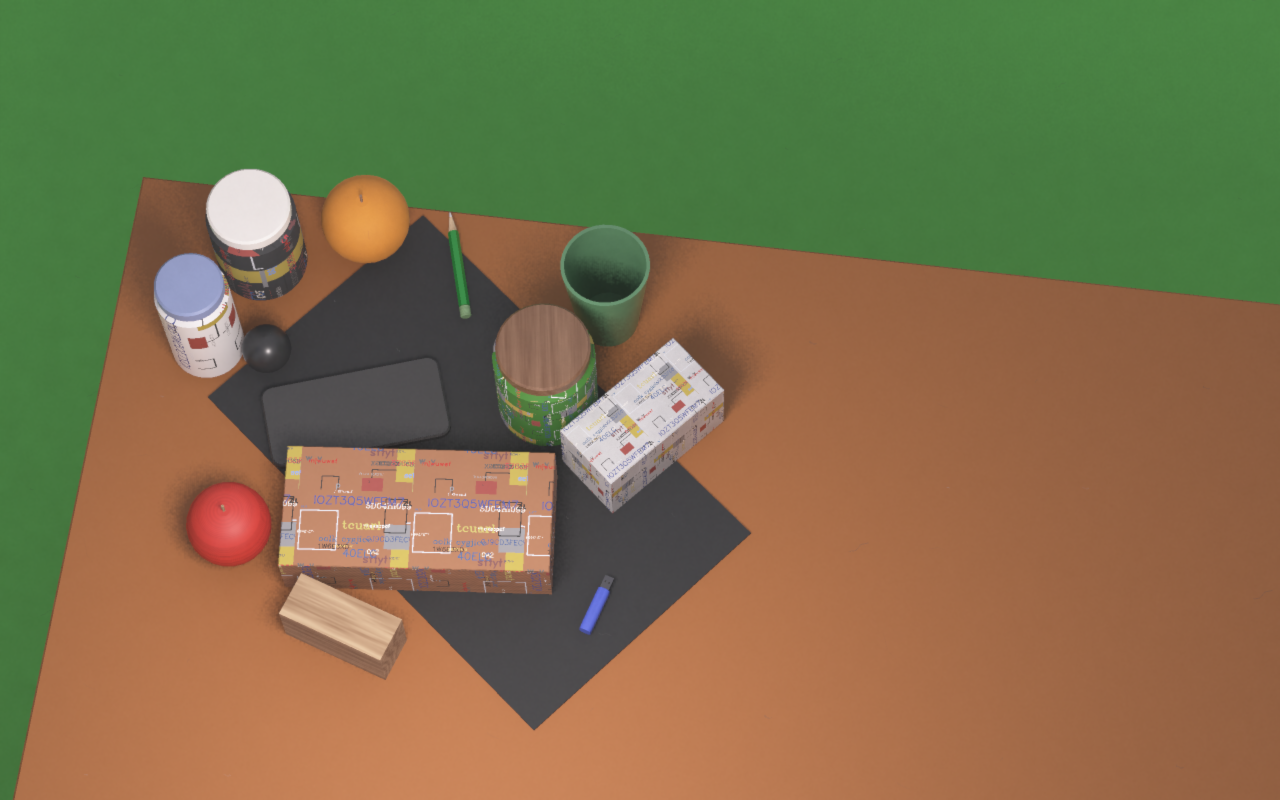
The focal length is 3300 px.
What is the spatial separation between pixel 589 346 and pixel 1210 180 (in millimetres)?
1120

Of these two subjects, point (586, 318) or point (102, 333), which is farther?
point (102, 333)

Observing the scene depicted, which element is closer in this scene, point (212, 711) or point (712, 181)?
point (212, 711)

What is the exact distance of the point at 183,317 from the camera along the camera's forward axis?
2.761 metres

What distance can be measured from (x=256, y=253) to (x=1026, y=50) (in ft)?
3.905

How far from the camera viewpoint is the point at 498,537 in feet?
9.044

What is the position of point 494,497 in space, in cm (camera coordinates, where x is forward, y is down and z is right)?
(277.0, 8.2, -12.2)

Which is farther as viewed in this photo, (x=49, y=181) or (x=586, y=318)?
(x=49, y=181)

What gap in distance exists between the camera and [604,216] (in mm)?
3620

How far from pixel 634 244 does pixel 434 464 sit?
0.831ft

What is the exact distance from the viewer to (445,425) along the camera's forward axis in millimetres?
2848

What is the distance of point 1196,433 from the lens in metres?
2.847

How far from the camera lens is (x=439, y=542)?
275.6 cm

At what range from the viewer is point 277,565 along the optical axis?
2812mm

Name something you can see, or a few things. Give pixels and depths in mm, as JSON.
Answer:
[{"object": "pencil", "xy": [458, 270], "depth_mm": 2904}, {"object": "jar", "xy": [256, 234], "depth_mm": 2803}]

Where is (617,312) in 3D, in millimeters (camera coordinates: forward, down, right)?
(2799, -74, -19)

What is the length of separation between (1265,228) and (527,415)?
1148 mm

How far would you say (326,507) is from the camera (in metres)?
2.769
